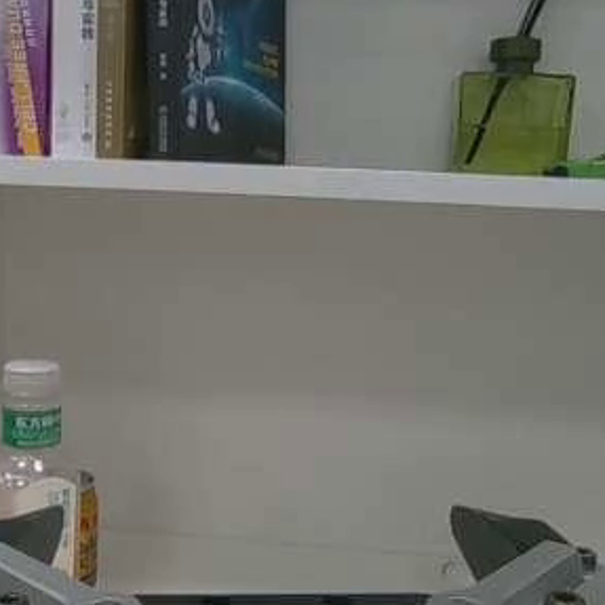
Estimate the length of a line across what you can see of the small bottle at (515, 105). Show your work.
Real span: about 8.9 cm
Edge pixels: (459, 101), (572, 109)
Apparent span = sqrt((572 - 459)^2 + (109 - 101)^2) = 113 px
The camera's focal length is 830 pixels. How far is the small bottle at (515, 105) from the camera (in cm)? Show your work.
Depth = focal length * real span / apparent span = 830 * 8.9 / 113 = 65.4 cm
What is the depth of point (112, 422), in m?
0.790
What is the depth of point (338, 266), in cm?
74.4
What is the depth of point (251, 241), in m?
0.749
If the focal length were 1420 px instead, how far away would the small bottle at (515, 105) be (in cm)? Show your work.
Depth = focal length * real span / apparent span = 1420 * 8.9 / 113 = 111.8 cm
